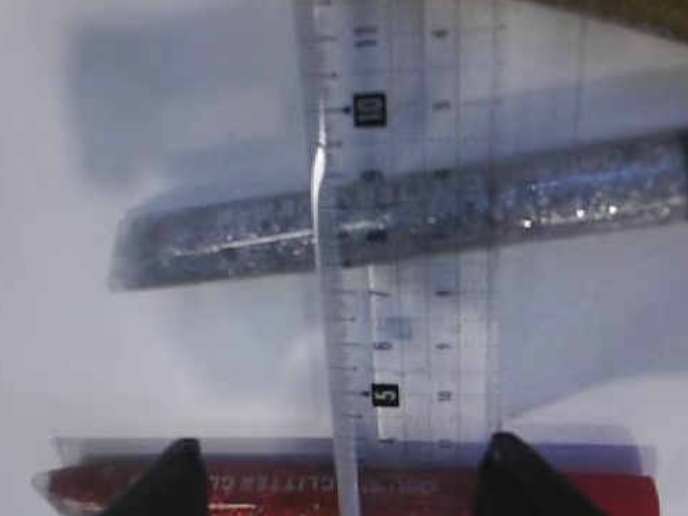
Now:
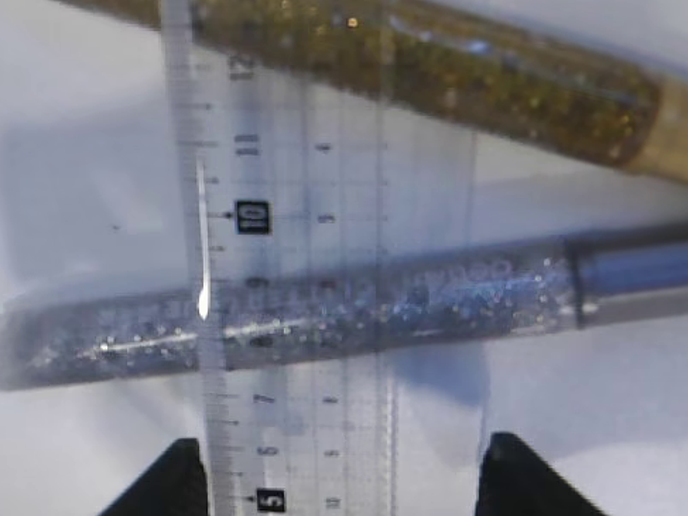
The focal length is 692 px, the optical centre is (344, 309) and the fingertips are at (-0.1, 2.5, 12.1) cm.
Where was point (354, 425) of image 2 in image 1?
[466, 319]
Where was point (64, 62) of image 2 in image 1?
out of view
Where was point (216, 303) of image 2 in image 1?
[333, 199]
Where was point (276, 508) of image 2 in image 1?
[390, 402]
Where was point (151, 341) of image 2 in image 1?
[268, 238]
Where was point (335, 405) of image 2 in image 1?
[448, 298]
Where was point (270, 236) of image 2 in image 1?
[386, 129]
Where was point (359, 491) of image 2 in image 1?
[470, 384]
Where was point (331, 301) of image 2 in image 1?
[441, 195]
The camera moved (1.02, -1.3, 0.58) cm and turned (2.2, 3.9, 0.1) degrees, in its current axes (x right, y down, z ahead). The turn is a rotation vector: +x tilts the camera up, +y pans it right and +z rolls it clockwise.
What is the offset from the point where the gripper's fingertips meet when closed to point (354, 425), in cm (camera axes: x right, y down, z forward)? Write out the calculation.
Match in image 1: (466, 319)
Lens distortion: small
With the camera's turn undone = (466, 319) rotated by (-2.2, -3.9, -0.1) degrees = (418, 345)
Disparity in y = 345 − 425 = -80 px
Pixels from centre = 345 − 309 = 36 px
Depth = (focal length × move down − pixels from centre × move ahead) / disparity = (692 × (-1.3) − 36 × 0.58) / (-80) = (-899.6 − 20.88) / (-80) = -920.48 / (-80) = 11.5 cm
Right of the camera = (x − centre x) × depth / focal length = (354 − 344) × 11.5 / 692 = 0.2 cm
Down from the camera = (y − centre y) × depth / focal length = (425 − 309) × 11.5 / 692 = 1.9 cm
Offset = (right, down, depth) − fingertips = (0.2, 1.9, 11.5) − (-0.1, 2.5, 12.1) = (0.3, -0.6, -0.6) cm
Is that point where the fingertips would close? yes
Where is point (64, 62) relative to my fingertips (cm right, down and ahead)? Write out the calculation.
Match in image 1: out of view, so can't triangulate
Depth by eye ≈ 10.8 cm
Right of the camera = (x − centre x) × depth / focal length = (64 − 344) × 10.8 / 692 = -4.4 cm
Down from the camera = (y − centre y) × depth / focal length = (62 − 309) × 10.8 / 692 = -3.9 cm
Offset = (right, down, depth) − fingertips = (-4.4, -3.9, 10.8) − (-0.1, 2.5, 12.1) = (-4.3, -6.4, -1.3) cm
Is that point where the fingertips would close? no
